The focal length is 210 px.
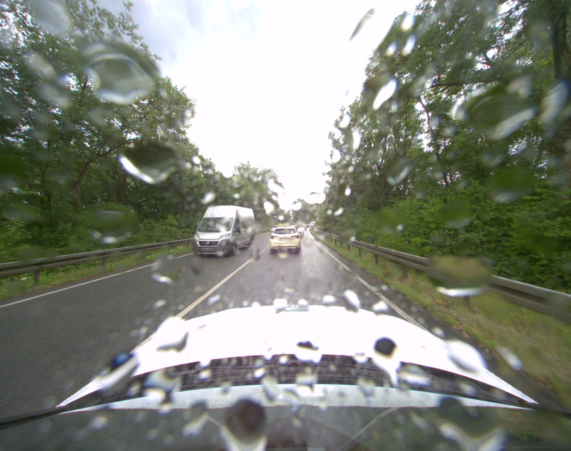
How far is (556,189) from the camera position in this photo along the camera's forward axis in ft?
16.5

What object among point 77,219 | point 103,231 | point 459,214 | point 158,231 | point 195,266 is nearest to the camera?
point 459,214

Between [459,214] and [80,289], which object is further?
[459,214]

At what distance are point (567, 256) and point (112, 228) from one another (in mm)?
16859

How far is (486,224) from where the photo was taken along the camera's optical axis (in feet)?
23.3

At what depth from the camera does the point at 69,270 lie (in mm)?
8092

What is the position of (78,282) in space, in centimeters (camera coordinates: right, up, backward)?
(-599, -163, -607)

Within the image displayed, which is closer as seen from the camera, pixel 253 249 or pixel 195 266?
pixel 195 266

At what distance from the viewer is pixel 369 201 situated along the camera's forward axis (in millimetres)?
22698

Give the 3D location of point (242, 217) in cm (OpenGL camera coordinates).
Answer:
(-282, 43, -1285)

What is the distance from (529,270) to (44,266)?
1225 cm

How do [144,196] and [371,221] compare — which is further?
[144,196]

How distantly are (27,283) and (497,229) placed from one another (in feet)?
43.3

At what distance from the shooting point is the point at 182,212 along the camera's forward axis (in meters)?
19.5

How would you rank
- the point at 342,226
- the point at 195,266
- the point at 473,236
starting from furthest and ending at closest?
the point at 342,226 > the point at 195,266 > the point at 473,236

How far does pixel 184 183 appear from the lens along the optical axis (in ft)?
57.5

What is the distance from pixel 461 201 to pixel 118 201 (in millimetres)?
20242

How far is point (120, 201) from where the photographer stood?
15416 millimetres

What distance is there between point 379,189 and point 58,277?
1914cm

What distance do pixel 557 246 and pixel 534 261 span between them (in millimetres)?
536

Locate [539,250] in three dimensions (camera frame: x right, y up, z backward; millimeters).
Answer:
(5200, -544, -4448)

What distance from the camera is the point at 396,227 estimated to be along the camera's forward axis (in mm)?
8670

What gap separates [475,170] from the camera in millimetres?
10045
